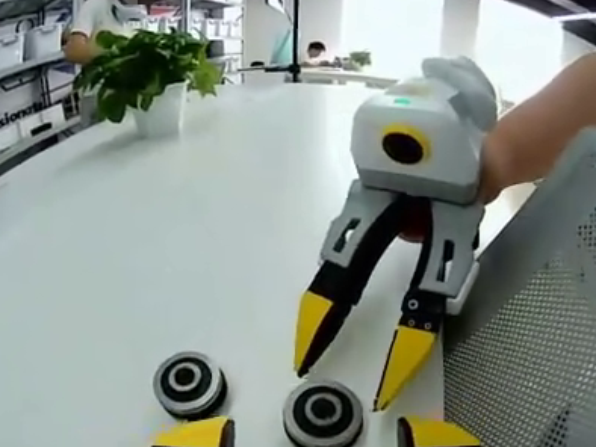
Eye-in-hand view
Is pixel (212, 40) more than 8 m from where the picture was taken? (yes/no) no
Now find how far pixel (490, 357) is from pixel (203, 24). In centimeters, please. around 420.1 cm
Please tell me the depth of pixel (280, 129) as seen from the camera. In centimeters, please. around 70.3 cm
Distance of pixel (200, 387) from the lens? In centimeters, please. around 15.4 cm
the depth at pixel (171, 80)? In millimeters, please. around 665 mm
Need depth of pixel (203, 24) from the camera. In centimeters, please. around 324.5 cm
